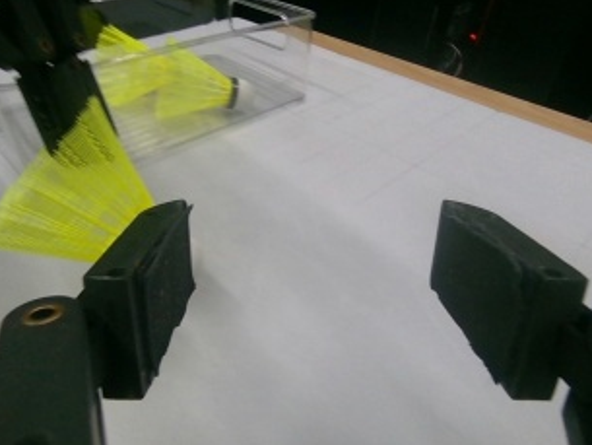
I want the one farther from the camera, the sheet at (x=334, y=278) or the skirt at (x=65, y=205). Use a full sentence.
Comparing the sheet at (x=334, y=278) with the skirt at (x=65, y=205), the object at greater depth is the sheet.
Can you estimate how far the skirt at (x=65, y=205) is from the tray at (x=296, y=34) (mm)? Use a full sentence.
The real-world distance between the tray at (x=296, y=34) and the skirt at (x=65, y=205) is approximately 261 mm.
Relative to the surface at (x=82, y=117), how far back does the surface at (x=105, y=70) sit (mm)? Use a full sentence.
The surface at (x=105, y=70) sits deeper in the scene than the surface at (x=82, y=117), by 98 mm.
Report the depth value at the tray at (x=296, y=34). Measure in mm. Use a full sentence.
Relative to the camera, the tray at (x=296, y=34) sits at a depth of 345 mm.
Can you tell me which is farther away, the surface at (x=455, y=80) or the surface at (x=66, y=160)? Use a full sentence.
Comparing how far the surface at (x=455, y=80) and the surface at (x=66, y=160) are from the camera, the farther is the surface at (x=455, y=80).
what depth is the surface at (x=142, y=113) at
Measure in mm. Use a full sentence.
Measured from the camera, the surface at (x=142, y=113) is 312 mm away.
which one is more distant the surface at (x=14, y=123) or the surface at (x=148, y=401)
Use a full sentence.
Of the surface at (x=14, y=123) and the surface at (x=148, y=401), the one sitting further away is the surface at (x=14, y=123).
